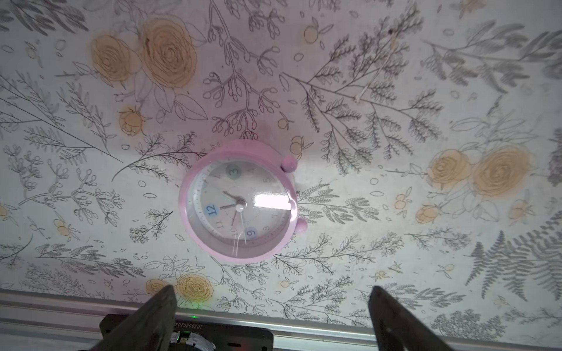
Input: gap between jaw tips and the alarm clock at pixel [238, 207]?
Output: 6.5 centimetres
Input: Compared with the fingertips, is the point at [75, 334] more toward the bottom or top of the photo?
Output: bottom
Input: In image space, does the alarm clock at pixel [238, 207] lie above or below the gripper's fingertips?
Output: above
